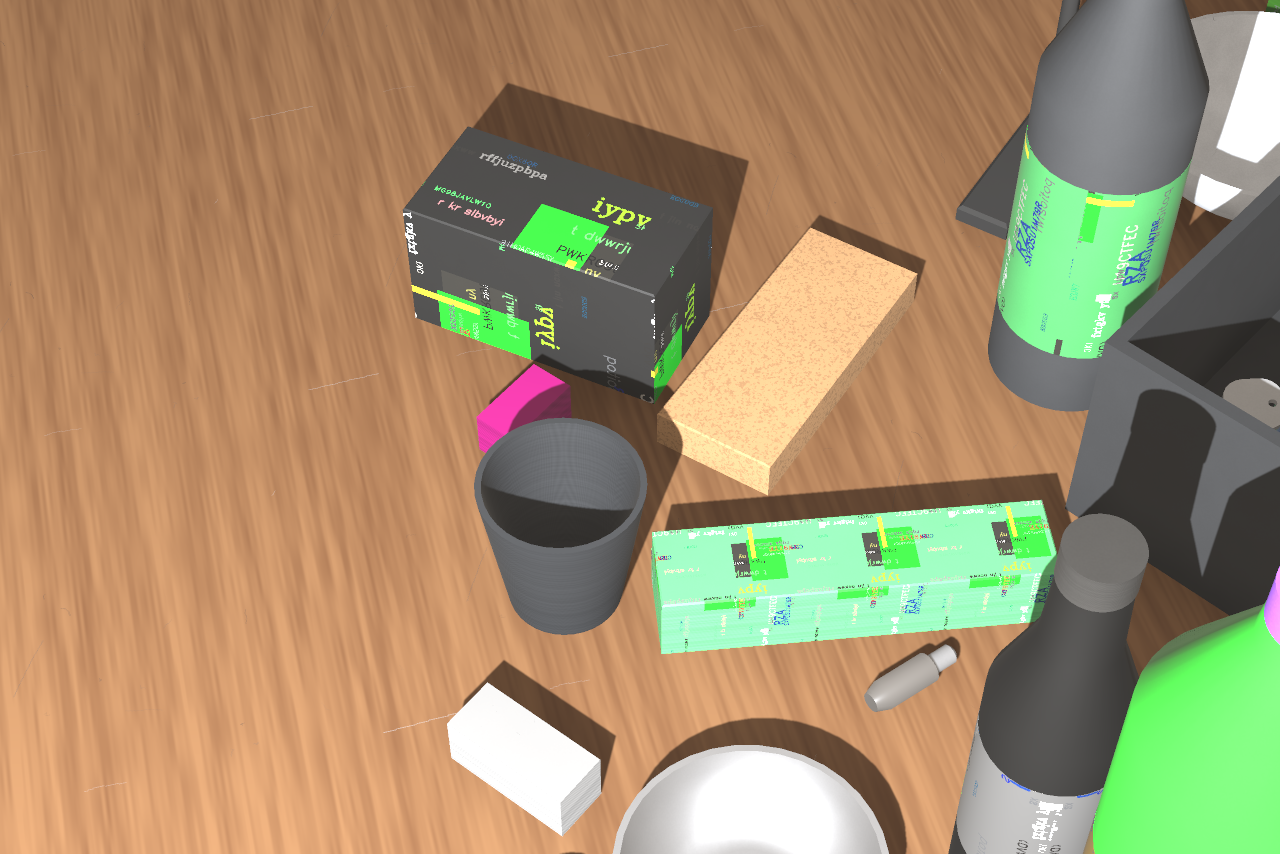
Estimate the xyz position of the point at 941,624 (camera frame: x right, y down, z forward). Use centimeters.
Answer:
(13.9, 9.1, 100.3)

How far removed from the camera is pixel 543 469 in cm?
100.3

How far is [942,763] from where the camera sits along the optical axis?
96.2 cm

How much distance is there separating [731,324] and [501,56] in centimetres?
26.6

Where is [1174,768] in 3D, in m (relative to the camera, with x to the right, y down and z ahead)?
(0.167, 0.107, 0.682)

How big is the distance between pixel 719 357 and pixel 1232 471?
0.262 metres

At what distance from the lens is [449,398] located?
3.605 feet

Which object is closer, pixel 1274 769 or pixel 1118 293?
pixel 1274 769

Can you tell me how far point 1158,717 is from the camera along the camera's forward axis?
69.1 cm

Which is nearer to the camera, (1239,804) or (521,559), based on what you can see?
(1239,804)

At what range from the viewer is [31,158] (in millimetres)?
1212

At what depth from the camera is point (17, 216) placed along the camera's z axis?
1.183 meters

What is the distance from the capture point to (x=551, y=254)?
3.452 feet

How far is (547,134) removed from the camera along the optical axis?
48.18 inches

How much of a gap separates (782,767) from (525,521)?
0.175 metres

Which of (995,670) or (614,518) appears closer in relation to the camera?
(995,670)
